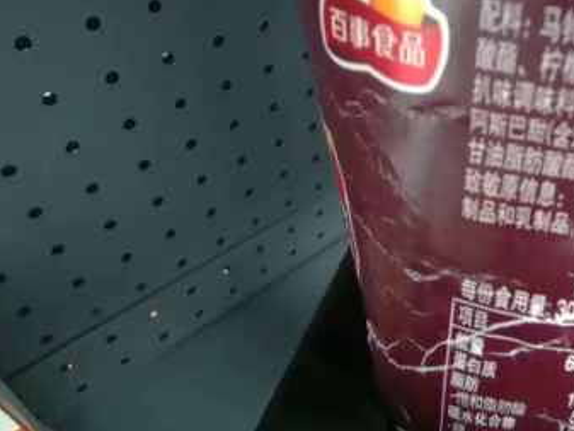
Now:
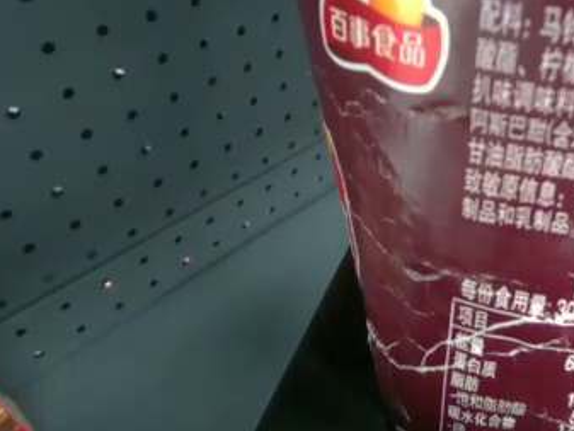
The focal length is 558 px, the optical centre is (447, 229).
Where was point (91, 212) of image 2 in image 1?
[142, 243]
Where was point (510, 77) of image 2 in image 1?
on the gripper
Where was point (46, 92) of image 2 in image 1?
[106, 124]
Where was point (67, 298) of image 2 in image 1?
[113, 331]
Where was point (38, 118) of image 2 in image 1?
[96, 150]
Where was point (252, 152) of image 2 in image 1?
[307, 178]
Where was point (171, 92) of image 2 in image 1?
[231, 120]
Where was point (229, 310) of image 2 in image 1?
[275, 341]
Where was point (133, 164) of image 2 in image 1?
[188, 194]
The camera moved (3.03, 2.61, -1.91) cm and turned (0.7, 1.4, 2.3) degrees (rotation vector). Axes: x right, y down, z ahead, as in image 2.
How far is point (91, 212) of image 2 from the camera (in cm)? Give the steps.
Match in image 1: (142, 243)
Lens distortion: small
Corrected for the turn = (142, 243) rotated by (-0.7, -1.4, -2.3) degrees = (125, 263)
Disparity in y = 263 − 212 = 51 px
Pixels from centre = 263 − 229 = 34 px
Depth = (focal length × move down − pixels from centre × move ahead) / disparity = (558 × 2.61 − 34 × (-1.91)) / 51 = (1456.38 − (-64.94)) / 51 = 1521.32 / 51 = 29.8 cm
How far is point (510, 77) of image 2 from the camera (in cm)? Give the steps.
Match in image 1: it moves with the camera, so can't triangulate
Estimated depth ≈ 4.5 cm
